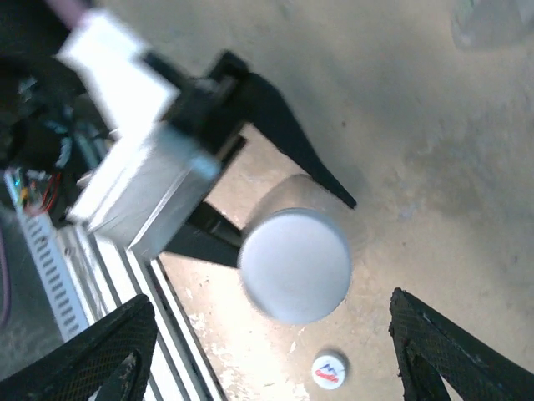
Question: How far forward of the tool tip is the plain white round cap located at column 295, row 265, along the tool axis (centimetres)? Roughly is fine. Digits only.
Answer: 2

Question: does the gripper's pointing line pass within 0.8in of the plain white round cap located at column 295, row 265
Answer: yes

